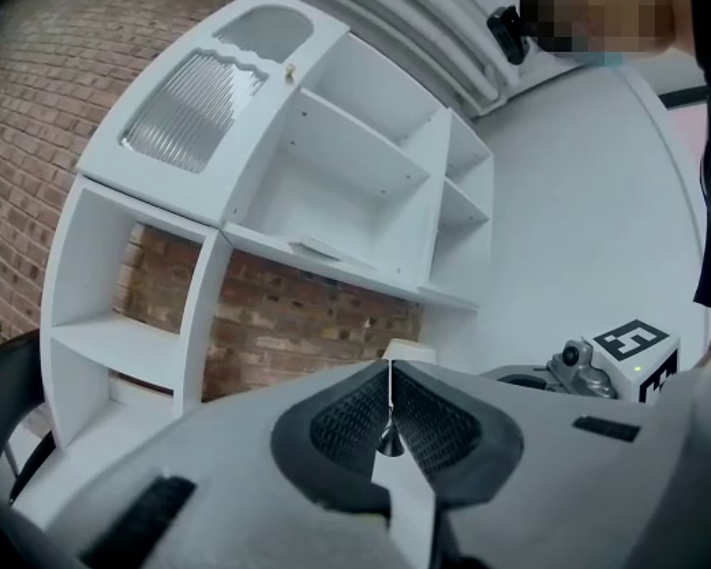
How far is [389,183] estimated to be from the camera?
22.65 inches

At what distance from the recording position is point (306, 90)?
0.321 m

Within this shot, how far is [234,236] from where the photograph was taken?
325 mm

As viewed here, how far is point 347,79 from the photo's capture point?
0.499m

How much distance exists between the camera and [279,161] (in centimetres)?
53.1

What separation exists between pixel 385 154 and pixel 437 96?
1.101 meters

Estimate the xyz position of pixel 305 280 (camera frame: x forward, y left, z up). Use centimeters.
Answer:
(65.6, 16.0, 1.2)

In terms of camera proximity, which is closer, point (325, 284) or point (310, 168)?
point (310, 168)

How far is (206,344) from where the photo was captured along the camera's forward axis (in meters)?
0.452

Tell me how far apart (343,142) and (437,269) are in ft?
1.850

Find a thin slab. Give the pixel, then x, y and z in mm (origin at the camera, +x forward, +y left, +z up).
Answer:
[317, 250], at (342, 64, 56)

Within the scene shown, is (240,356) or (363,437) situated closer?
(363,437)

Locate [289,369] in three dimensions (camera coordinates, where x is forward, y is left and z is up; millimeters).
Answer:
(649, 213, -273)

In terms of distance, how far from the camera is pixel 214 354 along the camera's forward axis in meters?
0.548

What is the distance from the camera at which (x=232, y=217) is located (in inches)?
13.43

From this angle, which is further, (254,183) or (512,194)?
(512,194)

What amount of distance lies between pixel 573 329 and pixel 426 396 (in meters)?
0.944

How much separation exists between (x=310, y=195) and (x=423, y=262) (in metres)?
0.386
